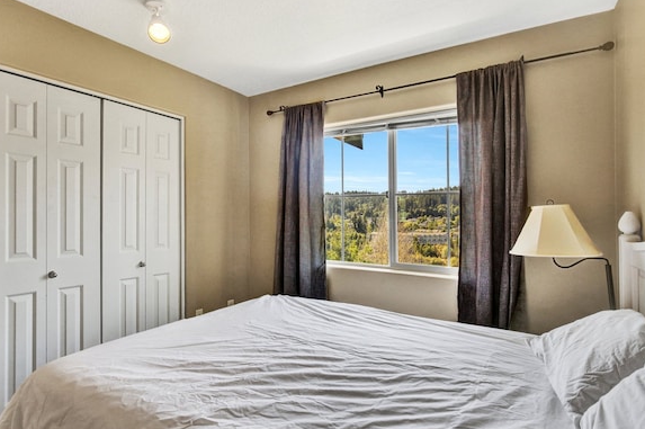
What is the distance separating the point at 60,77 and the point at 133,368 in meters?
1.94

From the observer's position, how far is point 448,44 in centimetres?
258

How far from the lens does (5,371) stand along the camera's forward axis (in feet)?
6.20

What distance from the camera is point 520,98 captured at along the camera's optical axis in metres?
2.32

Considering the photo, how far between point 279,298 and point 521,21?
2476 millimetres

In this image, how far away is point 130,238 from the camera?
2545 millimetres

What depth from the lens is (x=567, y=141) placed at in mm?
2263

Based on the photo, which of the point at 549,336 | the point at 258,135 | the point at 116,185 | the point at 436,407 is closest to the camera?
the point at 436,407

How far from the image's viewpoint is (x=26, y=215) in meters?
1.97

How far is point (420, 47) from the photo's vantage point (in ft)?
8.60

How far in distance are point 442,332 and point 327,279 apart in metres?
1.43

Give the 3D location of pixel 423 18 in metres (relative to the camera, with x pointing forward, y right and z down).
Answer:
(2.23, 0.65, -1.27)

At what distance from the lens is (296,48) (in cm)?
261

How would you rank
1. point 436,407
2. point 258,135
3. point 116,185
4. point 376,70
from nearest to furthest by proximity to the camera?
point 436,407, point 116,185, point 376,70, point 258,135

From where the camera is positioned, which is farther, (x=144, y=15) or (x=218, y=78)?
(x=218, y=78)

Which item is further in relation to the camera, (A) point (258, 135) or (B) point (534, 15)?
(A) point (258, 135)

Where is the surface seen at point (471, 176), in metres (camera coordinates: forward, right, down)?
(2.49, 1.05, -0.27)

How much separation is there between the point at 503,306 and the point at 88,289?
2773mm

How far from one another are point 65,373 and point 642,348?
6.57ft

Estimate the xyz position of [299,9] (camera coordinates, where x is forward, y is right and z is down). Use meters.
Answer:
(2.10, -0.14, -1.27)

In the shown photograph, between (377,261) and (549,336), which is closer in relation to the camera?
(549,336)

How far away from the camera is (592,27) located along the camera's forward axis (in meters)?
2.21

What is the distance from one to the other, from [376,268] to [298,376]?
1751 millimetres
